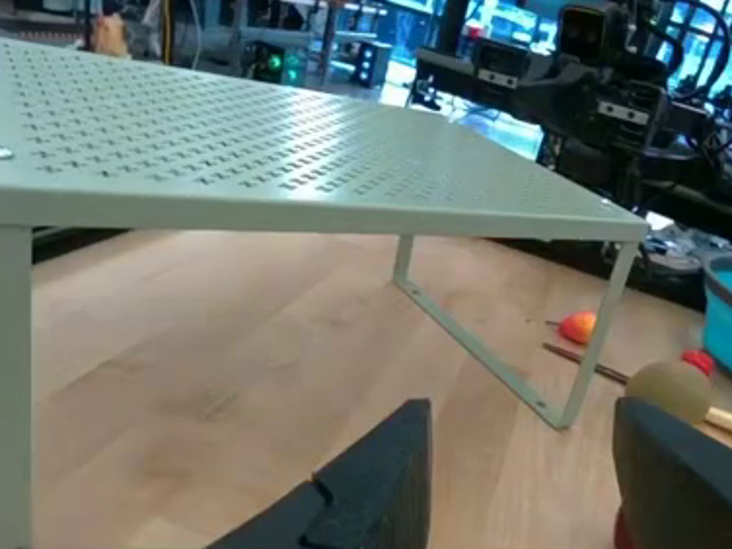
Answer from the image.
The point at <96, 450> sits 31.8 cm from the camera.
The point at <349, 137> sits 36.0 cm from the camera.
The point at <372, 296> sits 53.0 cm from the camera.
